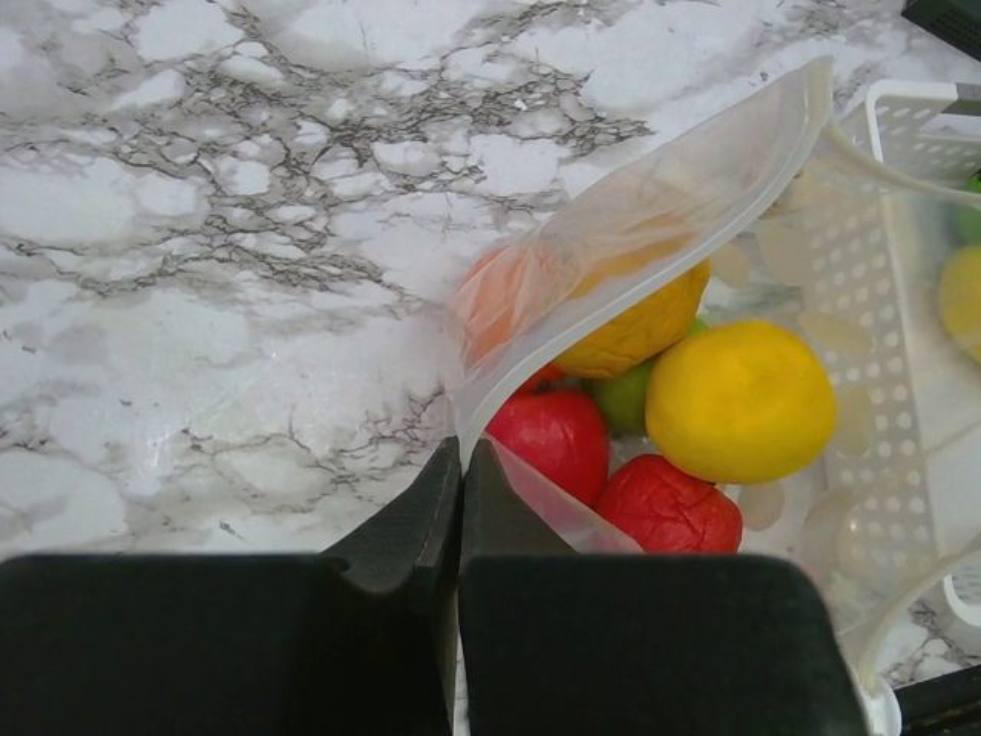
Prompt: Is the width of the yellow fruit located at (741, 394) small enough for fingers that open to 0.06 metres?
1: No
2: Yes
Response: 1

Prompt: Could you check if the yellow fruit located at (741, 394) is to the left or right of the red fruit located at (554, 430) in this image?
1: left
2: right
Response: 2

